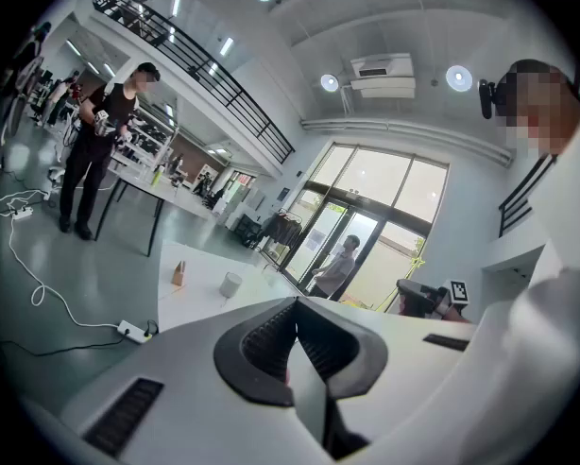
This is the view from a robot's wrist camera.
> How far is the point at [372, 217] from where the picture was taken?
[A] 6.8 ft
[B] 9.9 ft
B
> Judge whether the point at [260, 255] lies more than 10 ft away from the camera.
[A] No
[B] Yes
B
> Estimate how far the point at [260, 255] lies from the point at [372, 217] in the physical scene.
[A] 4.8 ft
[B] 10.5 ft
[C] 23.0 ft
B
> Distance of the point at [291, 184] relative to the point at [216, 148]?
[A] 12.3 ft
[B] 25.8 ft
A
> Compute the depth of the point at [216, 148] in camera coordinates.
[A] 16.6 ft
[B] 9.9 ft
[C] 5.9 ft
A
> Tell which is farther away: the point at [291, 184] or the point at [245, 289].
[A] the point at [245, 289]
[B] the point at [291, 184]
B
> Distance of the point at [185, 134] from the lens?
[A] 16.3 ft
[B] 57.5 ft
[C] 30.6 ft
A
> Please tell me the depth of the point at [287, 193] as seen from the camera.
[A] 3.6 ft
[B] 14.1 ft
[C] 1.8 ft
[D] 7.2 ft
B
